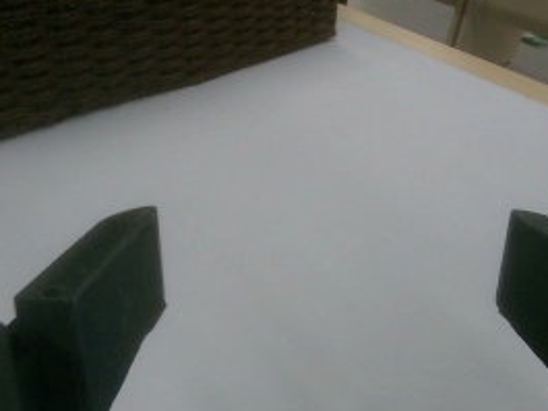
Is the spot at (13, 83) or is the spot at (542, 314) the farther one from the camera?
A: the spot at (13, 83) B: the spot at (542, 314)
A
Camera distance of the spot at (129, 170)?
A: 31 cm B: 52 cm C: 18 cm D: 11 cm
A
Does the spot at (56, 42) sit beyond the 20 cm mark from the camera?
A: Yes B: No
A
